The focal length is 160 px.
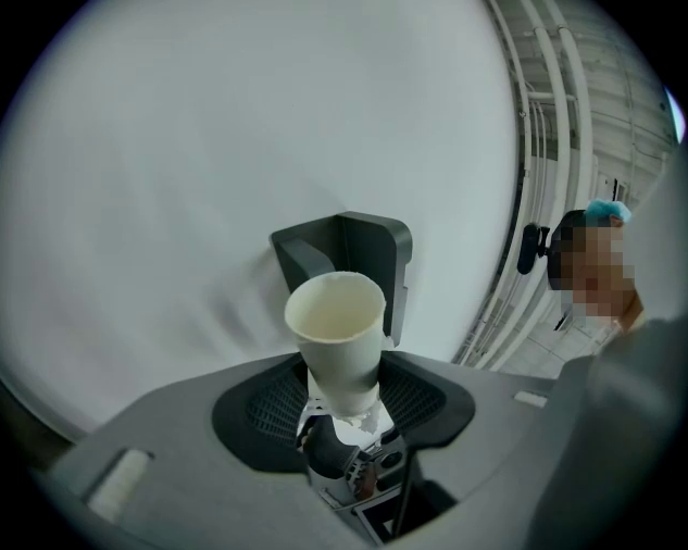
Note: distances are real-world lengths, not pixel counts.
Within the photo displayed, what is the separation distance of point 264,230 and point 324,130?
0.130 m

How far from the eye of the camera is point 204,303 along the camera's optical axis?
0.495ft

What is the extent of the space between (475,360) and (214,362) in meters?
2.741

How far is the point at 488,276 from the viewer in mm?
1059

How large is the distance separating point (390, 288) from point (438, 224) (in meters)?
0.279

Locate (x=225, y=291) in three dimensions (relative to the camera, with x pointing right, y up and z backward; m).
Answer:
(-0.132, -0.019, -0.160)

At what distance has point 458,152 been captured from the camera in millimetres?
286

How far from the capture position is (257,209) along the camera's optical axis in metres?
0.148

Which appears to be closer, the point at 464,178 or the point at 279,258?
the point at 279,258

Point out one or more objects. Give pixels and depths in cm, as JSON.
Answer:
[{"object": "wall holder", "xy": [362, 252], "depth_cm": 17.7}]

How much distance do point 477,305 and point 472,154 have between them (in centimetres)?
142.0

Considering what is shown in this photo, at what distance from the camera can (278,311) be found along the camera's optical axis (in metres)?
0.206

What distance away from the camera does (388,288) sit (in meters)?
0.159

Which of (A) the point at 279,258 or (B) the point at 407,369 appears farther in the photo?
(A) the point at 279,258

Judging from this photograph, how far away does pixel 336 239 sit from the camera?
199 millimetres

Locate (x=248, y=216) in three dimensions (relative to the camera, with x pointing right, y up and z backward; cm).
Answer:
(-9.6, 5.8, -14.6)

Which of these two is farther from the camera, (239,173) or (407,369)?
(239,173)

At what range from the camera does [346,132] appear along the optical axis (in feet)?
0.521
